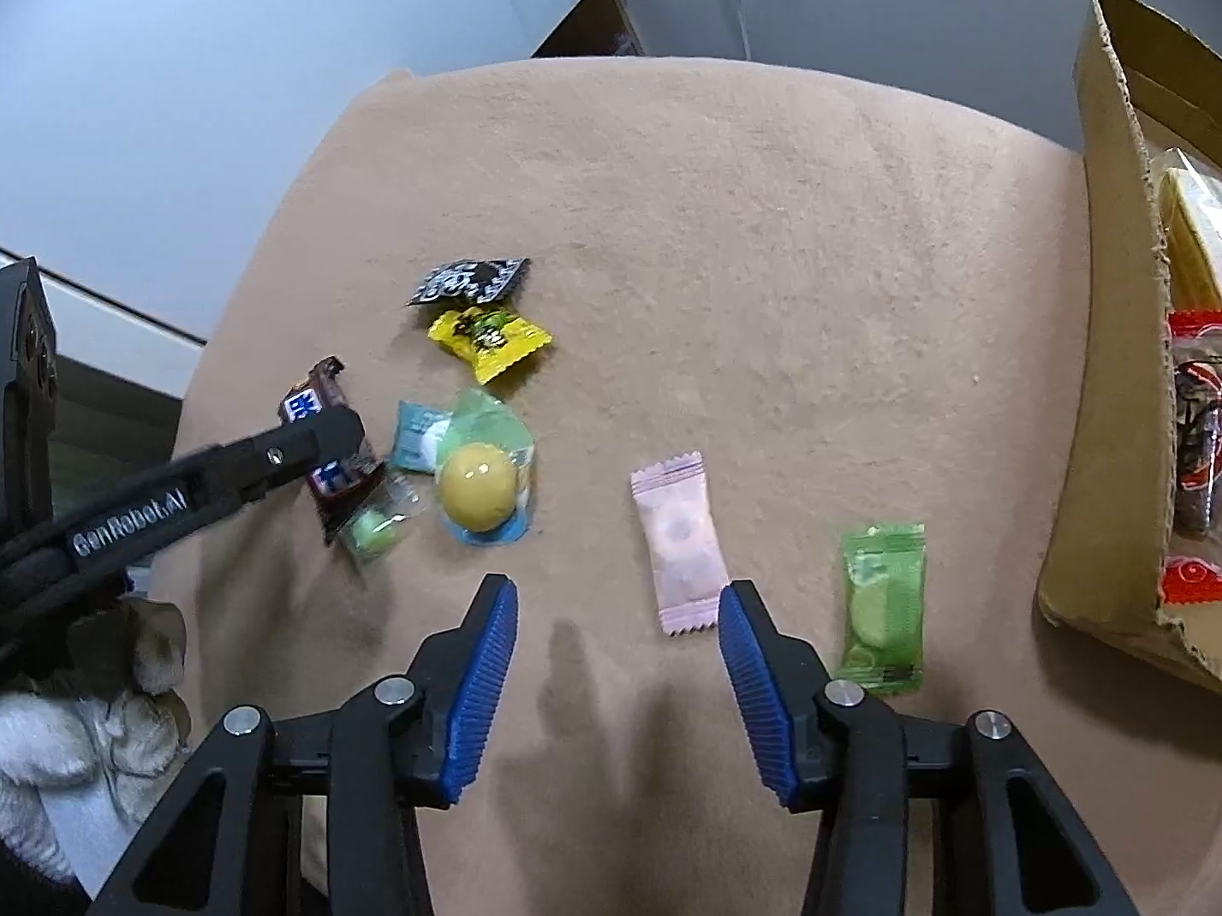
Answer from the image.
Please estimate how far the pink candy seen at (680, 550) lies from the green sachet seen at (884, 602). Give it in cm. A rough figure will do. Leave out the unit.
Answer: 6
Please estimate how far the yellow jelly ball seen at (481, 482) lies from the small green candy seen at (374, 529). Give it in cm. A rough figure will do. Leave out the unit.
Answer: 6
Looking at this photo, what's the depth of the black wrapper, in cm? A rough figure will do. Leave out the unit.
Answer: 18
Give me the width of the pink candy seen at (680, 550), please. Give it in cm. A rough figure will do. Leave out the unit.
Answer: 2
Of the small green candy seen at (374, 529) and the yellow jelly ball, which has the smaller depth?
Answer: yellow jelly ball
